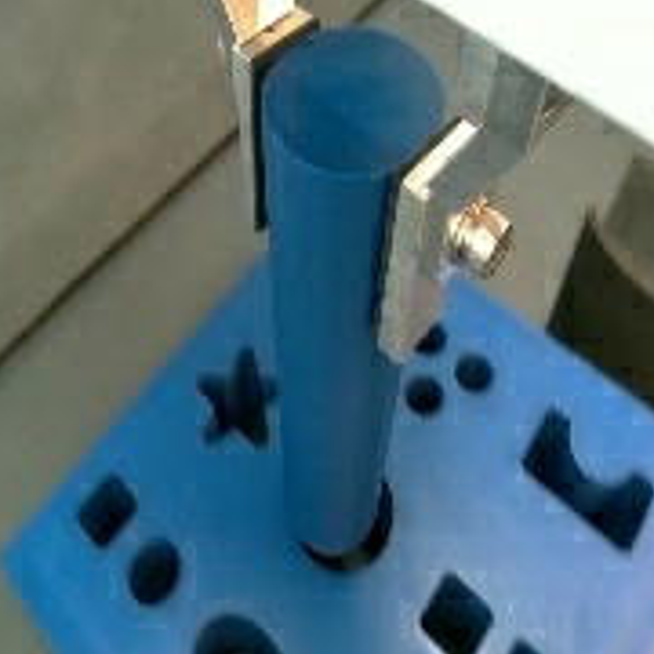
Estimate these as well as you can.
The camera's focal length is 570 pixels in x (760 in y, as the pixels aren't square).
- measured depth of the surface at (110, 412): 33.2 cm
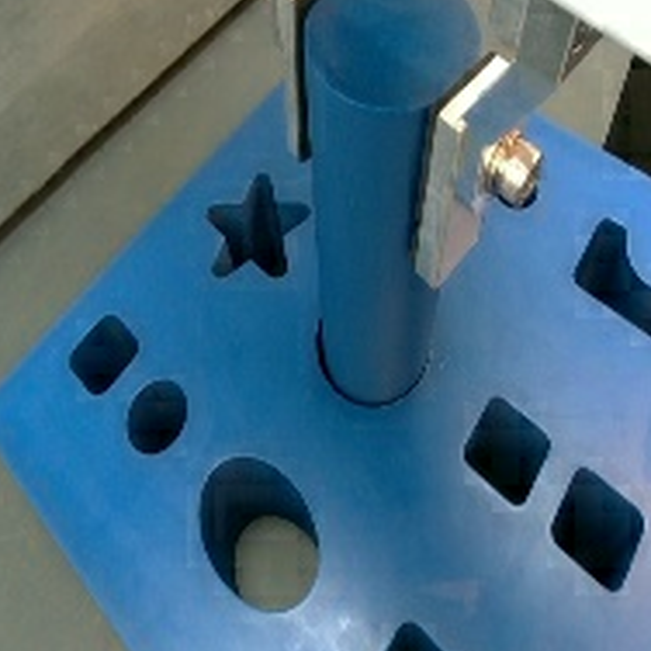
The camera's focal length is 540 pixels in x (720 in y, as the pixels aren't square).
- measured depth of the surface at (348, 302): 16.0 cm
